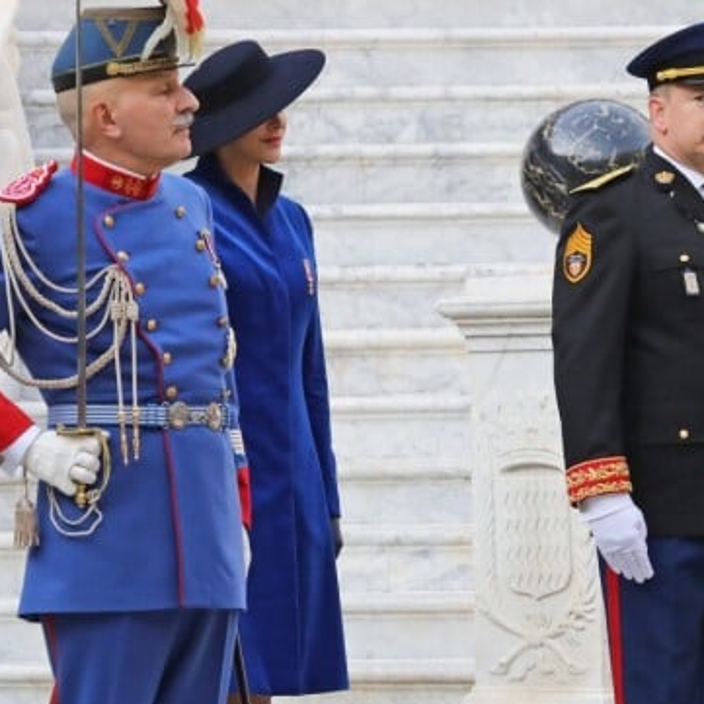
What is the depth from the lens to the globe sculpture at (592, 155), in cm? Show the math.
Edges: (529, 209), (640, 112)
Physical size across the view ~ 32.9 cm
Size in the image = sqrt((640 - 529)**2 + (209 - 112)**2) = 147 px
Focal length ~ 7300 px
Depth = focal length * physical size / size in the image = 7300 * 32.9 / 147 = 1633.8 cm
